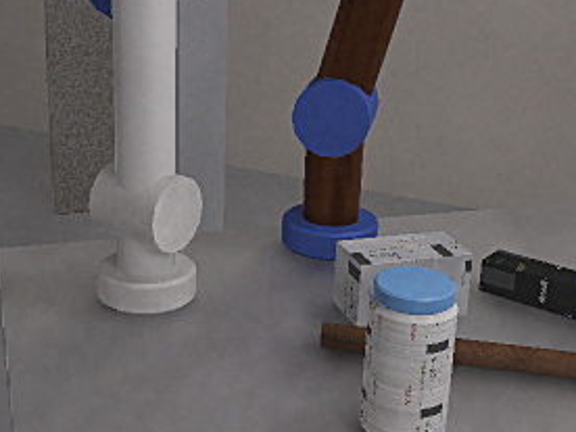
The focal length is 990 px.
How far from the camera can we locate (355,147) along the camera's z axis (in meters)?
1.139

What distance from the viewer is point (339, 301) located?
1063 millimetres

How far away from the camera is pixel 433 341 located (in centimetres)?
78.6

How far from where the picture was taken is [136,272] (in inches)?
40.73

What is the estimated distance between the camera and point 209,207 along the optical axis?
7.399ft

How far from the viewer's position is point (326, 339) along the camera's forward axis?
0.967 m

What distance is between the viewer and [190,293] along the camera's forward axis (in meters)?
1.056

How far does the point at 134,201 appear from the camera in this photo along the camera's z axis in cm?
99.7
